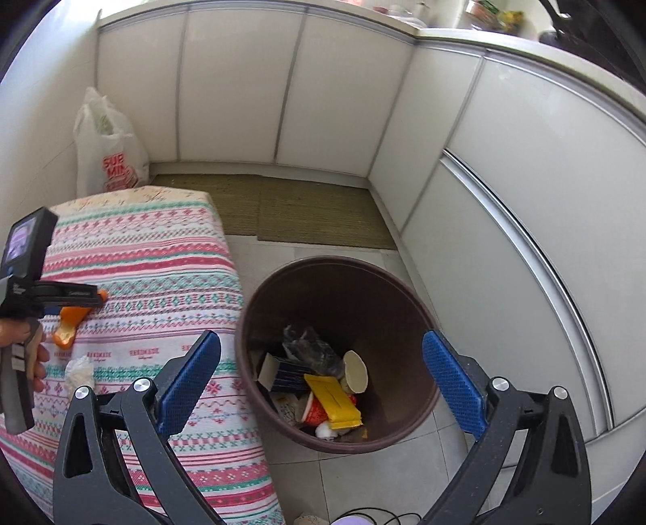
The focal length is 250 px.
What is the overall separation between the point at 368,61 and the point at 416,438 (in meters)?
1.152

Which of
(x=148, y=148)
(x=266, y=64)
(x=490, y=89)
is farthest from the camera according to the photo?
(x=148, y=148)

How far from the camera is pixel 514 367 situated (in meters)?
0.338

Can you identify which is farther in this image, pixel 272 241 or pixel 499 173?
pixel 272 241

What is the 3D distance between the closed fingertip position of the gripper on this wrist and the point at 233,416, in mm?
178

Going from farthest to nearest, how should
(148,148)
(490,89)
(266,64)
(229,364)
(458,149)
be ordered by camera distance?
(148,148) > (266,64) > (458,149) > (490,89) > (229,364)

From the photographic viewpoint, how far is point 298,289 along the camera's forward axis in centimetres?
36.3

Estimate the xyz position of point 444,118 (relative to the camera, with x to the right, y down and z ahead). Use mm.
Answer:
(337, -403, 548)

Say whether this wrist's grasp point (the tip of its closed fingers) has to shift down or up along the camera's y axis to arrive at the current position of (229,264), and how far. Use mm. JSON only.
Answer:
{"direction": "up", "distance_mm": 36}

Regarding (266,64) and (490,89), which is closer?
(490,89)

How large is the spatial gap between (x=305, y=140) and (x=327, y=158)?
0.412ft

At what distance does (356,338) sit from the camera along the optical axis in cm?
46.1

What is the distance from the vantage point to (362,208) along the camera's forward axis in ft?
3.336

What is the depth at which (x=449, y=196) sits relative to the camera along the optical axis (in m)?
0.562

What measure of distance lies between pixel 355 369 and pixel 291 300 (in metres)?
0.213

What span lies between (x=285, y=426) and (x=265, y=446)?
298 millimetres

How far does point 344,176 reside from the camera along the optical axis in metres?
1.055

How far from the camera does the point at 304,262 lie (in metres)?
0.342

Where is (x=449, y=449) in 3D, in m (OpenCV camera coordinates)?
(0.313, 0.461, 0.429)

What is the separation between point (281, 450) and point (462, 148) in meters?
0.791

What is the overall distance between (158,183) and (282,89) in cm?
62.9

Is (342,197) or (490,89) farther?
(342,197)

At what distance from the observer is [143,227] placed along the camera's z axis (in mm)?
350

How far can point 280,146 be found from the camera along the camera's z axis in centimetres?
89.8

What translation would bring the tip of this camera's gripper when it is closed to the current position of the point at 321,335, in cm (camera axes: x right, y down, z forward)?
(-0.4, 10.4, 34.6)

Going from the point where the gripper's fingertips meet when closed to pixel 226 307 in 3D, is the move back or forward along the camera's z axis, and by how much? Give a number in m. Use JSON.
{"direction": "forward", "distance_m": 0.173}

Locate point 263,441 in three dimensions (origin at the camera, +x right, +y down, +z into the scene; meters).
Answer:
(-0.118, 0.354, 0.394)
